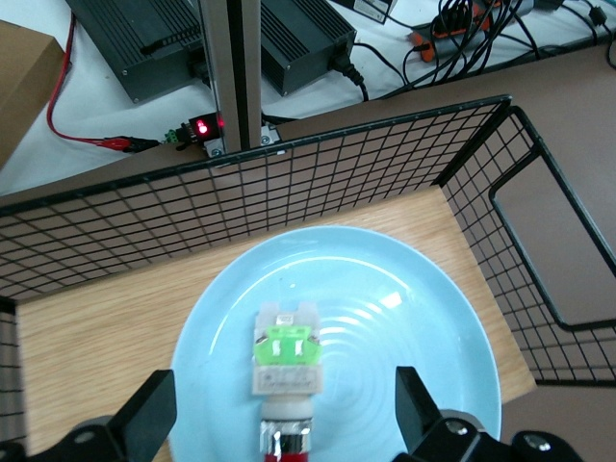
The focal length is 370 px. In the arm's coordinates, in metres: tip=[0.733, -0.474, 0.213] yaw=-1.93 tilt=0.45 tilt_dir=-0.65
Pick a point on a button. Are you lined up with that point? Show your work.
Button: at (286, 357)
Going straight down, the gripper lands at: (282, 375)
Error right in the picture ≈ 0.002 m
Error up in the picture ≈ 0.009 m
Picture right, in the arm's axes = (cos(yaw), sin(yaw)) = (cos(-1.93), sin(-1.93)) = (-0.352, -0.936)
Picture up, in the arm's axes = (-sin(yaw), cos(yaw)) = (0.936, -0.352)
Move = error right · picture right + error up · picture up = 0.002 · (-0.352, -0.936) + 0.009 · (0.936, -0.352) = (0.008, -0.005) m
New position = tip + move = (0.733, -0.474) + (0.008, -0.005) = (0.741, -0.479) m
Distance to move = √(0.008² + (-0.005)²) = 0.009 m
Lined up (within 0.02 m)? 0.009 < 0.02, so yes
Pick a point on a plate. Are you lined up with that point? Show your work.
Plate: at (414, 327)
Going straight down, the gripper lands at: (282, 375)
Error right in the picture ≈ 0.082 m
Error up in the picture ≈ 0.026 m
Picture right, in the arm's axes = (cos(yaw), sin(yaw)) = (cos(-1.93), sin(-1.93)) = (-0.352, -0.936)
Picture up, in the arm's axes = (-sin(yaw), cos(yaw)) = (0.936, -0.352)
Move = error right · picture right + error up · picture up = 0.082 · (-0.352, -0.936) + 0.026 · (0.936, -0.352) = (-0.005, -0.086) m
New position = tip + move = (0.733, -0.474) + (-0.005, -0.086) = (0.728, -0.560) m
Distance to move = √((-0.005)² + (-0.086)²) = 0.086 m
Lined up (within 0.02 m)? 0.086 ≥ 0.02, so no
